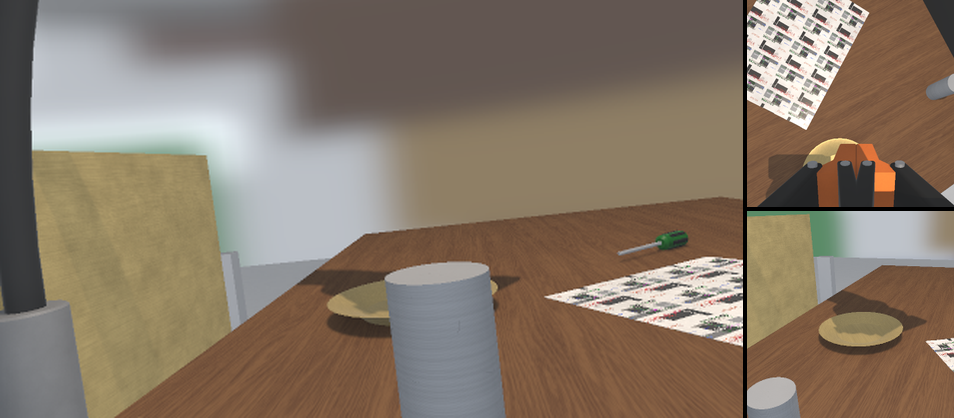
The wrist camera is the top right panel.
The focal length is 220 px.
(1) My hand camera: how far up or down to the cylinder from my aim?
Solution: Target offset 0.7 cm up.
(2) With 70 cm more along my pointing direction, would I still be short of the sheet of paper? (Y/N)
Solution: N
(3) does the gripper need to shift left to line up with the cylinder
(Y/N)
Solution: N
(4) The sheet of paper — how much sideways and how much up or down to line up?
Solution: 13.6 cm left and 7.3 cm up, roughly.
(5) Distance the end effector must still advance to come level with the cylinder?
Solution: About 32.2 cm.
